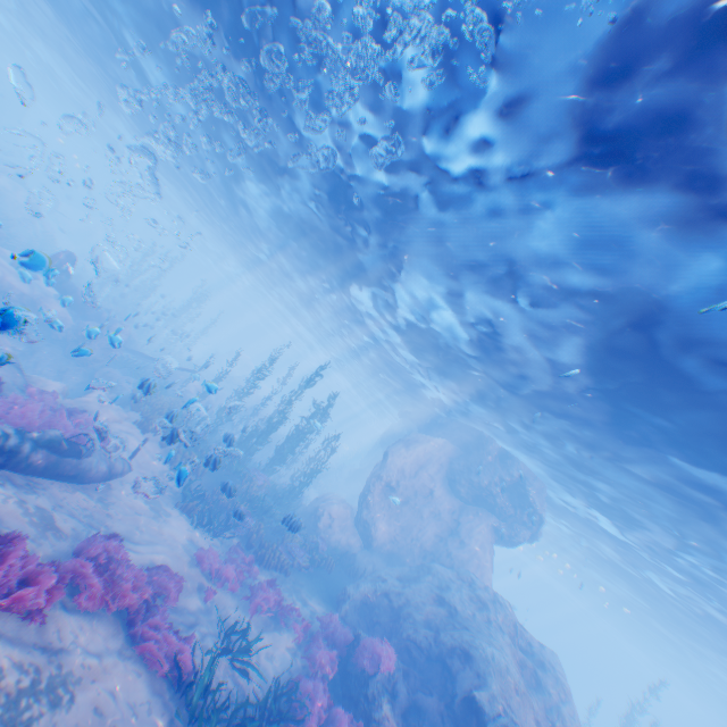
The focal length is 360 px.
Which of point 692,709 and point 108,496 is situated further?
point 692,709

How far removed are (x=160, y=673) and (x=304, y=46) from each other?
1499cm

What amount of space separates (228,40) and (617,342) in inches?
583

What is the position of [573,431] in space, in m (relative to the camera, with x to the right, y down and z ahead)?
(8.90, 2.87, 15.44)

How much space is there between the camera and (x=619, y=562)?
25922 millimetres

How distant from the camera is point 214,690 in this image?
739cm

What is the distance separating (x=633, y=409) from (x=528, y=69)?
395 inches

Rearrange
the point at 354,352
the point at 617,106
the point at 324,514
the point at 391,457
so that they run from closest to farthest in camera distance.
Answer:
the point at 617,106 → the point at 324,514 → the point at 391,457 → the point at 354,352

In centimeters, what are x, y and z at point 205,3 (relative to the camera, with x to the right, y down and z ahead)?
(-479, -1087, 1099)

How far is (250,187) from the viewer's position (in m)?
20.4

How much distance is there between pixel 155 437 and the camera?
1652 cm

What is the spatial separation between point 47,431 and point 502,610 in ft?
59.6

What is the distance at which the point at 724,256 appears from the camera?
6.36m

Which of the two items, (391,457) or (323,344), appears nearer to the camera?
(391,457)

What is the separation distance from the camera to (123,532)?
1036 cm

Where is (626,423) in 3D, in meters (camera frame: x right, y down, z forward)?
(8.87, 2.01, 12.27)

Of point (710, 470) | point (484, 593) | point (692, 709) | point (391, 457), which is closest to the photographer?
point (710, 470)

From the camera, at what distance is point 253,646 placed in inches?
376

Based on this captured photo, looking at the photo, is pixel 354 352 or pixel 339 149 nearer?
pixel 339 149

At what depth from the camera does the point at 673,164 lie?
587 centimetres

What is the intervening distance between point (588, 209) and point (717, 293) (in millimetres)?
2847

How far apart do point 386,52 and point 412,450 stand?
20223 millimetres

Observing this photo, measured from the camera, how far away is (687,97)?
5.15 m
